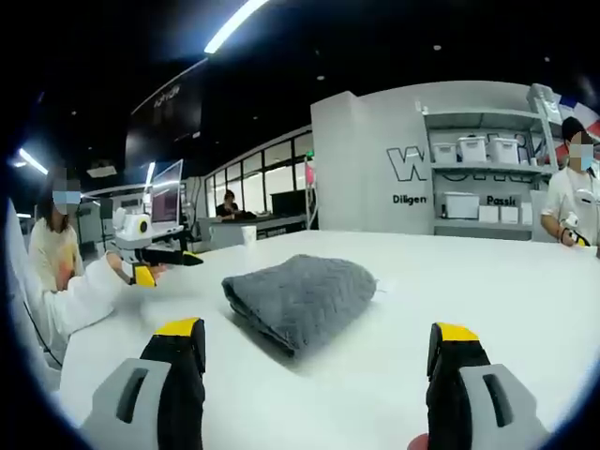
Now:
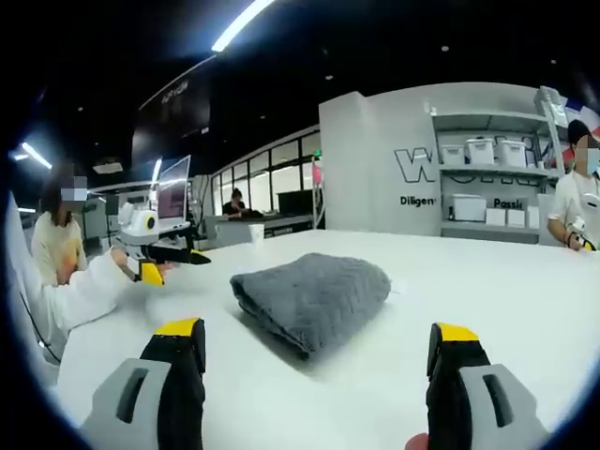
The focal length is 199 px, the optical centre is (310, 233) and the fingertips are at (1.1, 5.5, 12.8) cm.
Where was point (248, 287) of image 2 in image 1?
[238, 289]
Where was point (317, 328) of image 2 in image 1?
[300, 326]
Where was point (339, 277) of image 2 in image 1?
[325, 279]
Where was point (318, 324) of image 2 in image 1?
[301, 323]
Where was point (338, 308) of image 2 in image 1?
[322, 308]
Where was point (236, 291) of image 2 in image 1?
[227, 292]
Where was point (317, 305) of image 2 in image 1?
[301, 304]
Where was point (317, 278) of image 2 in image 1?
[302, 279]
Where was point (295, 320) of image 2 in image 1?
[281, 319]
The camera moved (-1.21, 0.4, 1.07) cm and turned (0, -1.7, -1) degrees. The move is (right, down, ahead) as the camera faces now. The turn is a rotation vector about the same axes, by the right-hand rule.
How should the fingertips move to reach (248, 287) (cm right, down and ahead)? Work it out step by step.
In image 1: (238, 289)
Lens distortion: small
With the camera's turn undone = (238, 289) rotated by (0, 1.7, 1) degrees = (244, 287)
Shift in x = 244 - 248 = -4 px, too small to triangulate
Estimated depth: about 25.1 cm
Right of the camera: about -8.2 cm
Down from the camera: about 7.2 cm
Offset = (right, down, depth) - fingertips = (-8.2, 7.2, 25.1) - (1.1, 5.5, 12.8) = (-9.3, 1.7, 12.3) cm
Is that point where the fingertips would close? no
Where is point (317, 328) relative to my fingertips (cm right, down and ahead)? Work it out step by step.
In image 1: (300, 326)
Lens distortion: too large to triangulate
Estimated depth: about 17.6 cm
Right of the camera: about 0.7 cm
Down from the camera: about 9.1 cm
Offset = (right, down, depth) - fingertips = (0.7, 9.1, 17.6) - (1.1, 5.5, 12.8) = (-0.4, 3.6, 4.8) cm
Is that point where the fingertips would close? no
